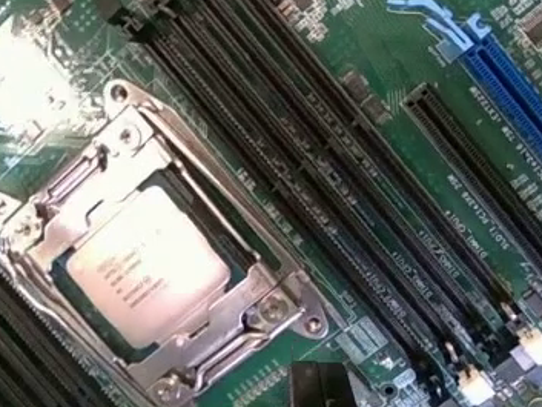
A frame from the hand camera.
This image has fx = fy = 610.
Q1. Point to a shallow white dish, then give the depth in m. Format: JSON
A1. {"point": null, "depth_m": null}

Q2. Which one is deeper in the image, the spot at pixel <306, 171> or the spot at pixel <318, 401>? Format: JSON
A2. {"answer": "spot at pixel <306, 171>"}

